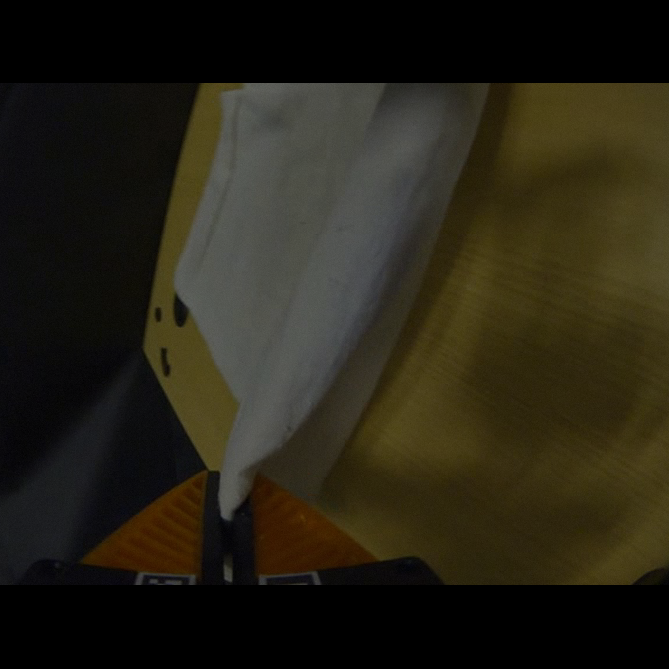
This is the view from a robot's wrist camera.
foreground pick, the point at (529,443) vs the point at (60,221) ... The point at (529,443)
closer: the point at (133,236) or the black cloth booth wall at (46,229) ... The black cloth booth wall at (46,229)
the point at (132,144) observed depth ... 0.388 m
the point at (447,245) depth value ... 0.178 m
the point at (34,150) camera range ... 0.279 m
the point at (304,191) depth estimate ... 0.261 m
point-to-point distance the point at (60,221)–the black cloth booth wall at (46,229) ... 0.023 m
